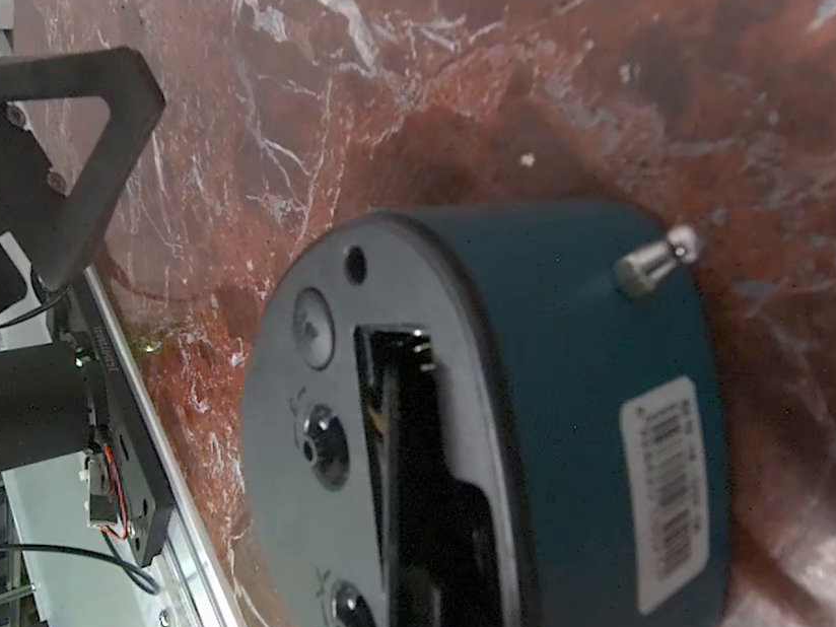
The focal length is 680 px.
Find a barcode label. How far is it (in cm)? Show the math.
Pixel: (660, 415)
Edge pixels: (657, 388), (676, 590)
Apparent size = sqrt((676 - 657)**2 + (590 - 388)**2) = 203 px
Real size ~ 2.8 cm
Depth = focal length * real size / apparent size = 680 * 2.8 / 203 = 9.4 cm
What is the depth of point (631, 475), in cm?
9.5
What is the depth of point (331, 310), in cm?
10.7
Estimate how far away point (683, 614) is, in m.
0.103
